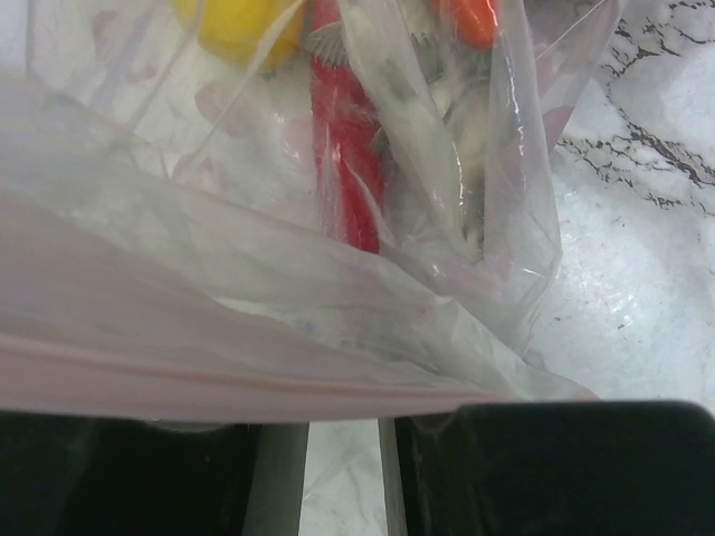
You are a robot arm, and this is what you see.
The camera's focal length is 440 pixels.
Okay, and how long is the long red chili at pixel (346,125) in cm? 6.9 cm
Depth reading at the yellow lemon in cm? 17.8 cm
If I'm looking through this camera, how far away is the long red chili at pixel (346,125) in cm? 16.9 cm
